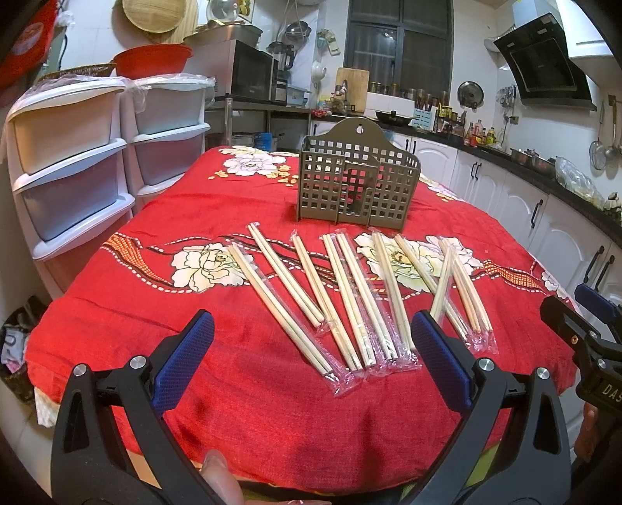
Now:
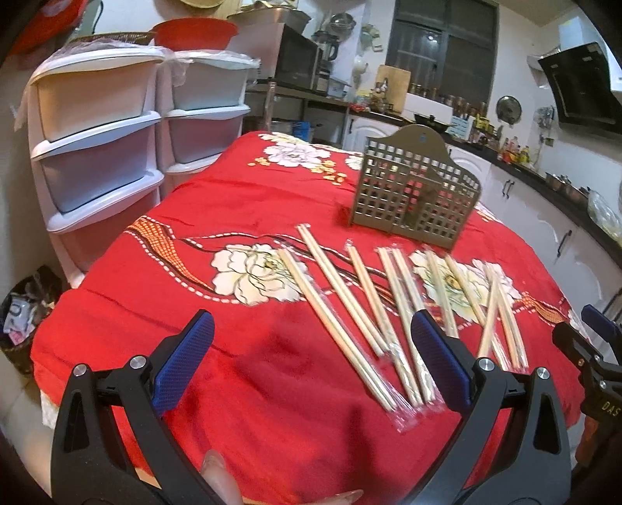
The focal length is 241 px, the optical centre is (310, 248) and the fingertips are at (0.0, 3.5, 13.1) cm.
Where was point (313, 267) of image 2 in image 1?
[259, 257]
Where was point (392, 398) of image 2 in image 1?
[329, 363]
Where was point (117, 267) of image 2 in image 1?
[94, 277]
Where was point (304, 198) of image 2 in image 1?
[257, 201]
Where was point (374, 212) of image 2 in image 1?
[319, 204]
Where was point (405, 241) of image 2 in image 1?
[352, 227]
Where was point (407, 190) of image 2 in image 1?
[352, 180]
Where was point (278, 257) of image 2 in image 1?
[228, 252]
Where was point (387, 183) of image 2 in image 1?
[327, 175]
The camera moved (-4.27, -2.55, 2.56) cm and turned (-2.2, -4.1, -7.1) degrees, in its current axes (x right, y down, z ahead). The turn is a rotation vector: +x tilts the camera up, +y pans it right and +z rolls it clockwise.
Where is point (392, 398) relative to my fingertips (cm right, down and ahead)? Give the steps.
In image 1: (329, 363)
Lens distortion: too large to triangulate
Estimated depth ~ 13.6 cm
Right of the camera ~ 5.7 cm
Down from the camera ~ 10.5 cm
Offset = (right, down, depth) - fingertips = (5.7, 10.5, 13.6) - (0.0, 3.5, 13.1) = (5.7, 7.0, 0.5) cm
Between the fingers? no
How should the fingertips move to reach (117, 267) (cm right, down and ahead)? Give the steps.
In image 1: (94, 277)
Lens distortion: too large to triangulate
Estimated depth ~ 18.9 cm
Right of the camera ~ -20.0 cm
Down from the camera ~ 2.1 cm
Offset = (right, down, depth) - fingertips = (-20.0, 2.1, 18.9) - (0.0, 3.5, 13.1) = (-20.0, -1.4, 5.8) cm
Between the fingers? no
